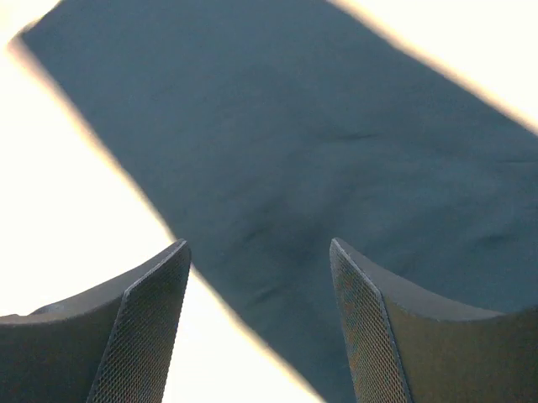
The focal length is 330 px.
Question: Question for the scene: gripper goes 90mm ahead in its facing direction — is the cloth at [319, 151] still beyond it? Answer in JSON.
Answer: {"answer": true}

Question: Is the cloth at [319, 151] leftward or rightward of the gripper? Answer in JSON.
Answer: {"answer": "right"}

